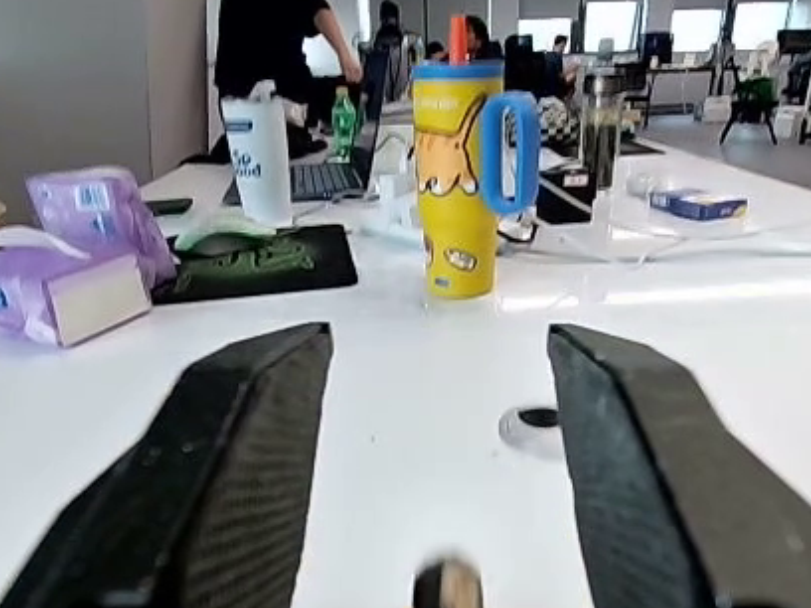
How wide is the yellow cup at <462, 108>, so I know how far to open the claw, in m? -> Probably around 0.111 m.
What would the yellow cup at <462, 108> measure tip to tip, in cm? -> Maybe 20.9 cm.
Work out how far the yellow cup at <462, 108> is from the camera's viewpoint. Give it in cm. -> About 51.7 cm.
